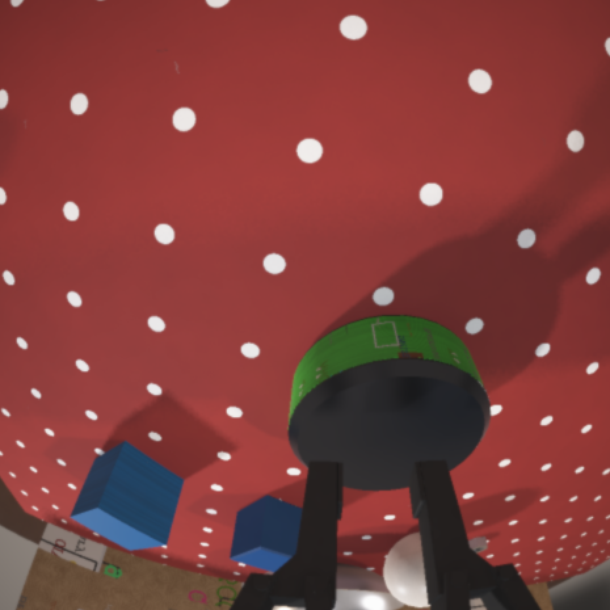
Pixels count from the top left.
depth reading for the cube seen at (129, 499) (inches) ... 7.3
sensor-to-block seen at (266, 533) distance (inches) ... 8.1
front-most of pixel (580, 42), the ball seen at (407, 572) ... pixel (580, 42)
